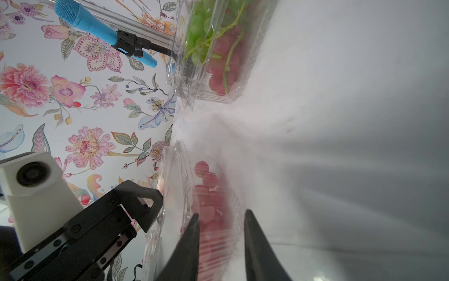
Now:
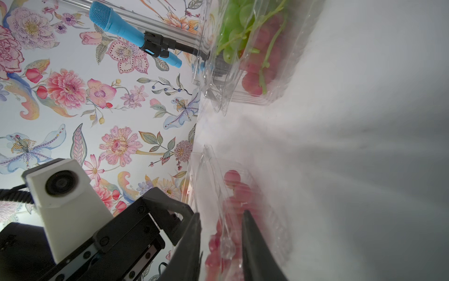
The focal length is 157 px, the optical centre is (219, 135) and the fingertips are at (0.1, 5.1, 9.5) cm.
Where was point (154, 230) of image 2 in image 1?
[125, 220]
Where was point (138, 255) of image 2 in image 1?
[109, 242]
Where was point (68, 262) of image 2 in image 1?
[37, 250]
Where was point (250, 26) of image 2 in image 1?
[210, 36]
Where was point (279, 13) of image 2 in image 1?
[236, 26]
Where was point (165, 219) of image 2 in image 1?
[137, 208]
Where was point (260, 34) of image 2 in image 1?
[218, 43]
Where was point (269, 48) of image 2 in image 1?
[229, 55]
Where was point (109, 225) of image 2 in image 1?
[80, 215]
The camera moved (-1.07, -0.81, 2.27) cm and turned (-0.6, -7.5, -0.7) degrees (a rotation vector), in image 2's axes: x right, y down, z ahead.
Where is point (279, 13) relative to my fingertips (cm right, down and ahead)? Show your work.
Same point in image 1: (236, 26)
Lens distortion: small
Corrected for the turn = (236, 26) rotated by (0.6, 7.5, 0.7) degrees = (259, 21)
Disparity in x = 259 - 279 = -20 px
Pixels from centre = 259 - 219 = 40 px
Depth = (focal length · move right - pixels from centre · move ahead) / disparity = (157 · (-1.07) - 40 · 2.27) / (-20) = (-167.99 - 90.8) / (-20) = -258.79 / (-20) = 12.9 cm
Right of the camera ≈ 4.9 cm
Down from the camera ≈ -9.3 cm
Offset = (right, down, depth) - fingertips = (4.9, -9.3, 12.9) - (0.1, 5.1, 9.5) = (4.8, -14.4, 3.4) cm
Between the fingers? no
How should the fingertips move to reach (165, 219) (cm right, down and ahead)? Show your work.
Same point in image 1: (137, 208)
Lens distortion: small, but non-square pixels can throw off triangulation
Depth by eye ≈ 16.8 cm
Right of the camera ≈ -5.8 cm
Down from the camera ≈ 8.4 cm
Offset = (right, down, depth) - fingertips = (-5.8, 8.4, 16.8) - (0.1, 5.1, 9.5) = (-5.9, 3.3, 7.3) cm
Between the fingers? no
